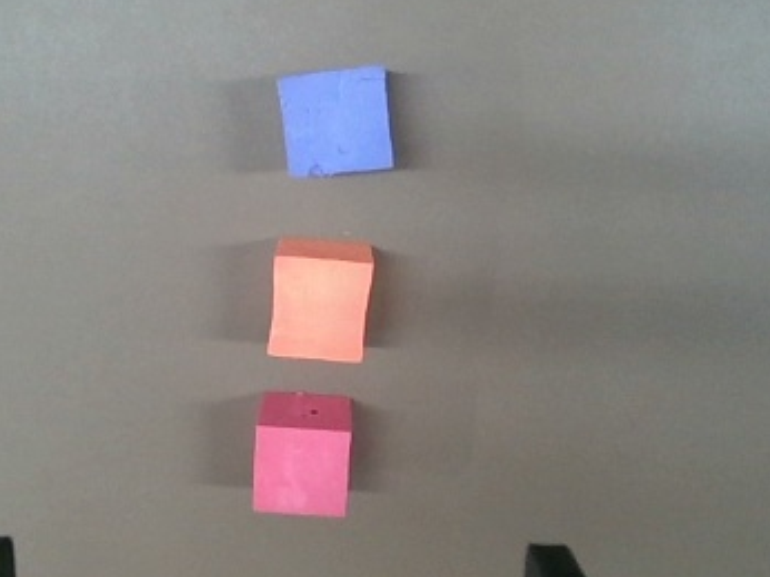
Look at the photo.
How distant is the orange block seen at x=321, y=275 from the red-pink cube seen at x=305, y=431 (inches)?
4.0 in.
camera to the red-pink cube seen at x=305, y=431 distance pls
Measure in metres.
0.541 m.
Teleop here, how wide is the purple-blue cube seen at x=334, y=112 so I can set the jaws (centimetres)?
6.1 cm.
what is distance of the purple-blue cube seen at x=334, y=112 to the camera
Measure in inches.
19.7 in.
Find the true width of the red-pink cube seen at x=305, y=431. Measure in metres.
0.058 m.
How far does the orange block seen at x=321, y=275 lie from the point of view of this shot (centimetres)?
52.0 cm.
